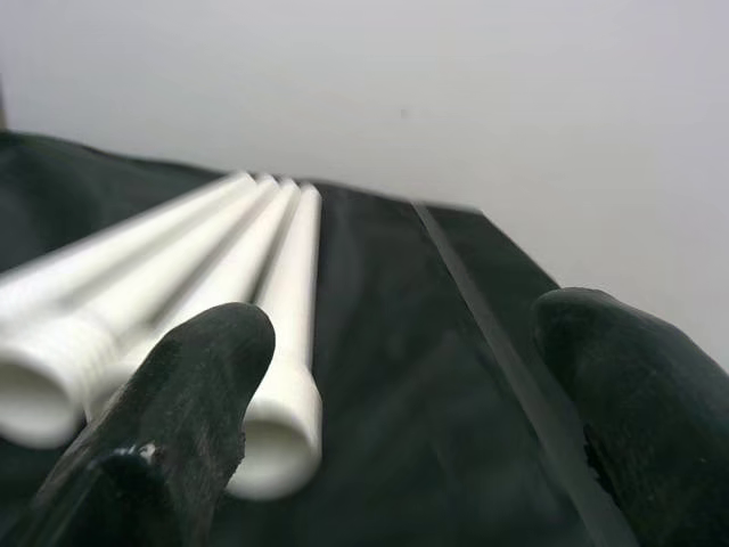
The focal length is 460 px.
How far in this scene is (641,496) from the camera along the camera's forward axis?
6.6 cm

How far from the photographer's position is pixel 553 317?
0.307 feet

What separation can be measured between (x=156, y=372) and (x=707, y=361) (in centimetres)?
7.9

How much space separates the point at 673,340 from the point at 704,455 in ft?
0.060

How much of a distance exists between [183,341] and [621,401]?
0.069 metres

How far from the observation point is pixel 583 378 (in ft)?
0.268

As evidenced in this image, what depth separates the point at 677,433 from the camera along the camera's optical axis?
0.200 feet

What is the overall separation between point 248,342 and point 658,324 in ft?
0.229

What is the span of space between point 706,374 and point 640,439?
0.013 meters

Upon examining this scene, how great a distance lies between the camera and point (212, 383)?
70 mm

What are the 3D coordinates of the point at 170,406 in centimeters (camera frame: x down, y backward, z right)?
(1.9, -6.2, -2.6)

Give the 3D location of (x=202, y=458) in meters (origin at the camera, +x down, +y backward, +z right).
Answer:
(0.027, -0.066, -0.023)

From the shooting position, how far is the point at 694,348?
0.226ft

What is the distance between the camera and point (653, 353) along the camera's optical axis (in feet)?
0.225

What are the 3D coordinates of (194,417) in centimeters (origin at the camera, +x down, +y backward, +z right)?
(2.1, -6.4, -2.4)

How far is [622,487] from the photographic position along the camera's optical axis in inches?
2.76

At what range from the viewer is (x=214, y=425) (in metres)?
0.070
